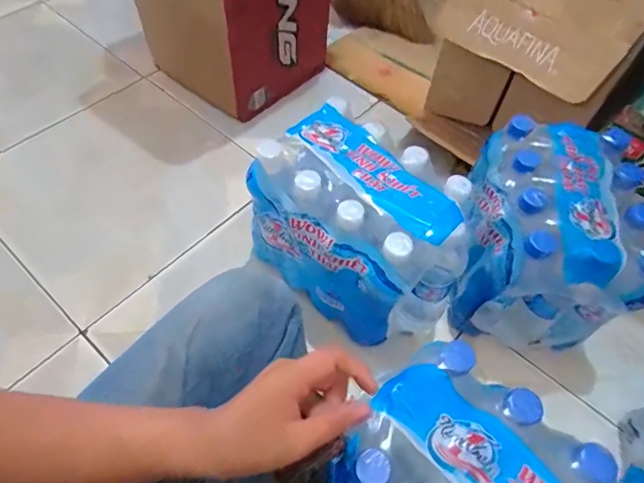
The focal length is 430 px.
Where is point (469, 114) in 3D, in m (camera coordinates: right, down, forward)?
(0.303, -0.261, 0.881)

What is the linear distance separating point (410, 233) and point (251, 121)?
21.09 inches

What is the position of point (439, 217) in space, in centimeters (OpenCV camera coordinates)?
(12.7, -2.6, 46.5)

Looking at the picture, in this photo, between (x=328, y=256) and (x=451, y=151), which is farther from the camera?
(x=451, y=151)

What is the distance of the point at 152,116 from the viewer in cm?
89.9

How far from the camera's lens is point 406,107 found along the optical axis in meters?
0.892

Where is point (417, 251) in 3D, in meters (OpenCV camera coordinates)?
(0.101, 0.011, 0.456)

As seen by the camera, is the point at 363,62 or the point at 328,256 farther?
the point at 363,62

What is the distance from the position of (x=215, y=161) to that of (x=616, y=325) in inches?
32.37

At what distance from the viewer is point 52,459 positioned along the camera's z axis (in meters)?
0.275

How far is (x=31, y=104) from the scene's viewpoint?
1098mm

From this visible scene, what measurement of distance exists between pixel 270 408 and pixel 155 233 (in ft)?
1.996

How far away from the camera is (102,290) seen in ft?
2.547

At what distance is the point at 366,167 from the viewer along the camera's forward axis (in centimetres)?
50.3

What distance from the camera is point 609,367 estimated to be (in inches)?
31.57

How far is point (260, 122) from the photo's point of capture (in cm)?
88.5

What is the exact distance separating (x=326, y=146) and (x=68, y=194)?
504 mm

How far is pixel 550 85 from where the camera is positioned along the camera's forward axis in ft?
2.065

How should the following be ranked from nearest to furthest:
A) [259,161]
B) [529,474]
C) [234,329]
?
[529,474], [234,329], [259,161]

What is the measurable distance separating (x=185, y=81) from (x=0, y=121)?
0.492 meters

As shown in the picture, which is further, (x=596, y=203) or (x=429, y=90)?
(x=429, y=90)

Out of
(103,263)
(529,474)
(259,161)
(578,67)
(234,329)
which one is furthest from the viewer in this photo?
(103,263)

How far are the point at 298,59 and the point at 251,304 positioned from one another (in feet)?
1.898
